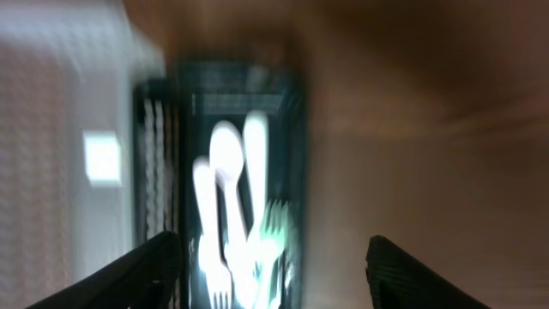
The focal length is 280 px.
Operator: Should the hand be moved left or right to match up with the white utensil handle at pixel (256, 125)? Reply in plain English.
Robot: Compared with the jaws, the white utensil handle at pixel (256, 125) is off to the left.
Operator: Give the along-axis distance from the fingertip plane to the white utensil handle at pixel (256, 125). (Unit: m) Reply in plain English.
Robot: Counting only the direction the gripper points, the white utensil handle at pixel (256, 125) is ahead of the jaw tips by 0.190 m.
